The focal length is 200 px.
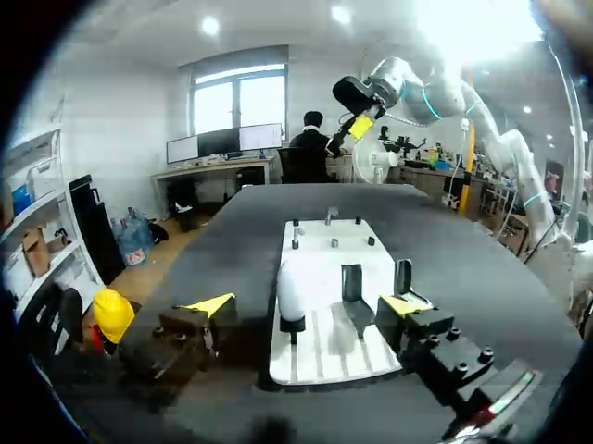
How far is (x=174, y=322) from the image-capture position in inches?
2.34

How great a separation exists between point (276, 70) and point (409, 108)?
9.468 ft

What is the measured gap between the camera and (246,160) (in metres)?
2.068

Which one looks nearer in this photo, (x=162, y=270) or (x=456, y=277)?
(x=456, y=277)

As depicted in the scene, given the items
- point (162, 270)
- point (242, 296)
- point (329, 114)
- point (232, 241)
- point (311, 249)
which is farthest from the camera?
point (329, 114)

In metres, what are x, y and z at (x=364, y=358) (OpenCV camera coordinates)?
(0.048, 0.108, 0.127)

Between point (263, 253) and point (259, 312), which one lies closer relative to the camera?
point (259, 312)

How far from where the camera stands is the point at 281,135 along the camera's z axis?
2.340m

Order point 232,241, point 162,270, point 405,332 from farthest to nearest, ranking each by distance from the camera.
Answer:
point 162,270 > point 232,241 > point 405,332

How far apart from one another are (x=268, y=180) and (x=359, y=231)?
1.972 m

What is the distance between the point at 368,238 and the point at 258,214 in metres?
0.258

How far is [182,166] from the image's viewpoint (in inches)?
83.97

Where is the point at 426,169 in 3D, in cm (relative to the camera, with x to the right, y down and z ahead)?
(104.9, -49.1, 140.0)

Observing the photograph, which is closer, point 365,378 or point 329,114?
point 365,378

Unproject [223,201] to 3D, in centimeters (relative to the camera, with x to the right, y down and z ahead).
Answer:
(-126.4, -39.1, 282.4)

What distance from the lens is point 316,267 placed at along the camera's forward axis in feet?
0.811

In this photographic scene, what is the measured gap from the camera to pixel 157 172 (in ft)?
6.974

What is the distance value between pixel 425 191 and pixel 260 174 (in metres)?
1.781

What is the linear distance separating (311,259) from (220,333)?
19.2 centimetres

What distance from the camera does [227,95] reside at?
2396 mm

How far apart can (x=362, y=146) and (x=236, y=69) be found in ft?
8.730

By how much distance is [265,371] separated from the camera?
0.411ft

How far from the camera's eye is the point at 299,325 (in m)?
0.140
